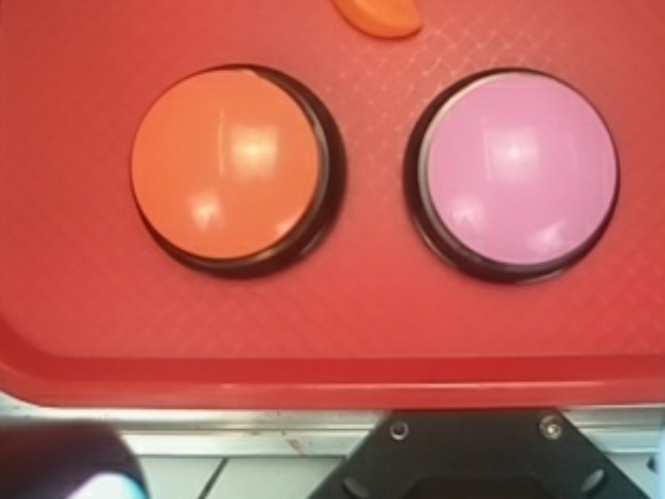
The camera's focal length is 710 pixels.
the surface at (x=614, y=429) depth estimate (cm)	27.7
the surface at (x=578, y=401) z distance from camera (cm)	26.8
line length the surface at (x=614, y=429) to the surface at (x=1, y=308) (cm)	25.6
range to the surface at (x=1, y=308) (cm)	30.0
